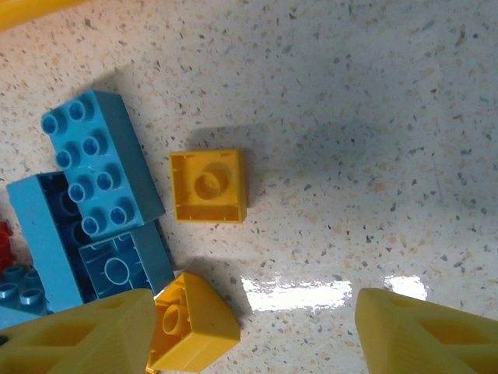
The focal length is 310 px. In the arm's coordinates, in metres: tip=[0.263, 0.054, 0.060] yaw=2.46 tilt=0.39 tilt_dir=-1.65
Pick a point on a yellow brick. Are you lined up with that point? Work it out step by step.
Yellow brick: pixel (208, 185)
Where the gripper would land: (279, 248)
Offset right in the image: about -0.030 m
Offset up in the image: about 0.030 m
Image right, in the arm's axes = (cos(yaw), sin(yaw)) = (cos(2.46), sin(2.46)) = (-0.777, 0.630)
Image up, in the arm's axes = (-sin(yaw), cos(yaw)) = (-0.630, -0.777)
Move = offset right * image right + offset up * image up = -0.030 * (-0.777, 0.630) + 0.030 * (-0.630, -0.777) = (0.004, -0.042) m
New position = tip + move = (0.263, 0.054) + (0.004, -0.042) = (0.267, 0.012) m
Distance to move = sqrt(0.004^2 + (-0.042)^2) = 0.042 m
Lined up (within 0.02 m)? 0.042 >= 0.02, so no
